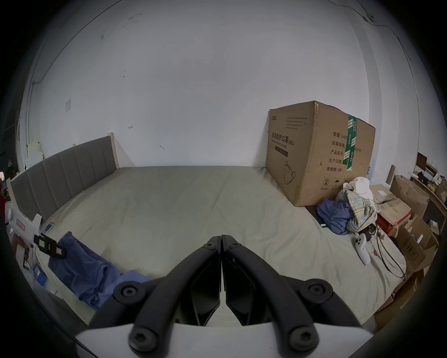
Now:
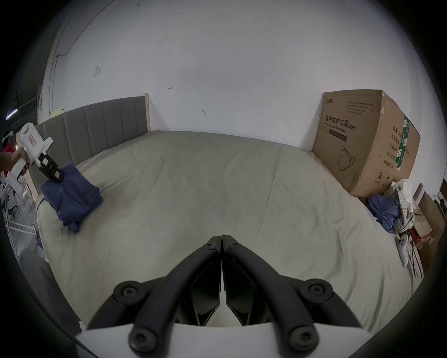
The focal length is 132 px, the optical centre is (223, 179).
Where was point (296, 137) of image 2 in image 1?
[248, 157]
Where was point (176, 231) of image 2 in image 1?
[136, 257]
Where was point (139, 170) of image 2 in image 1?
[110, 212]
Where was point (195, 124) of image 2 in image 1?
[156, 159]
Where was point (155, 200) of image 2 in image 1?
[122, 236]
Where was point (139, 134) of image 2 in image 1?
[109, 172]
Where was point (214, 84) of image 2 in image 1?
[167, 120]
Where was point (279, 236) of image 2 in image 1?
hidden
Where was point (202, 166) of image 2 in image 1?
[156, 204]
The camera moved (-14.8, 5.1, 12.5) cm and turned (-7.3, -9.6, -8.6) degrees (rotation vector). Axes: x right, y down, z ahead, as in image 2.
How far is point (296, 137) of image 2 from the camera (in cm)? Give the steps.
In image 1: (248, 157)
Lens distortion: too large to triangulate
Depth by eye ≈ 92.3 cm
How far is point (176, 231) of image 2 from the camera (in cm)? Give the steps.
In image 1: (136, 257)
Lens distortion: too large to triangulate
Depth by eye ≈ 25.8 cm
